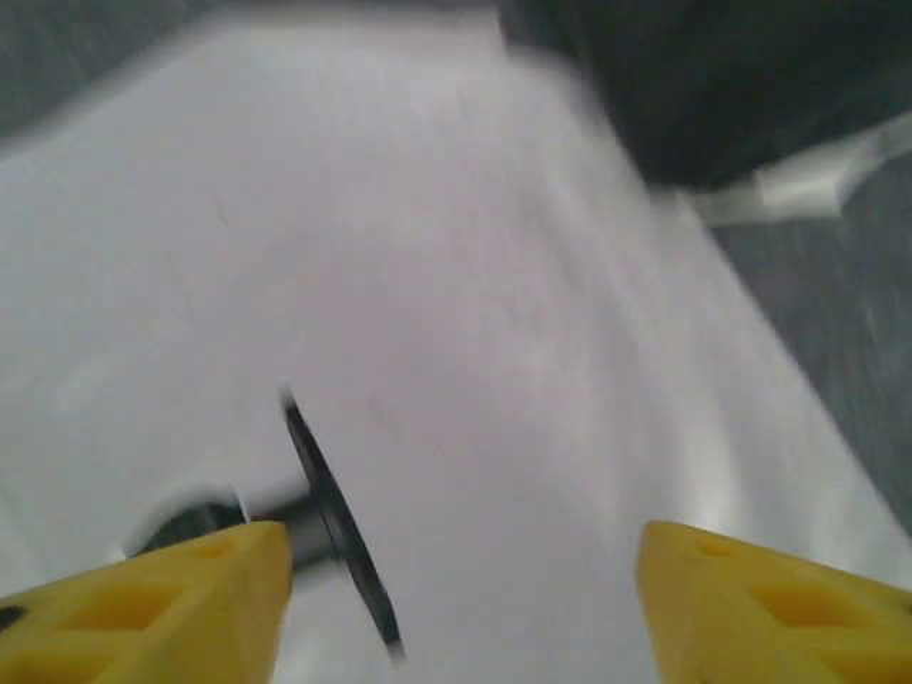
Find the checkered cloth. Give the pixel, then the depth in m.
not visible

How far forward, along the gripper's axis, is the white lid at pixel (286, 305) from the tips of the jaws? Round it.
not in the image

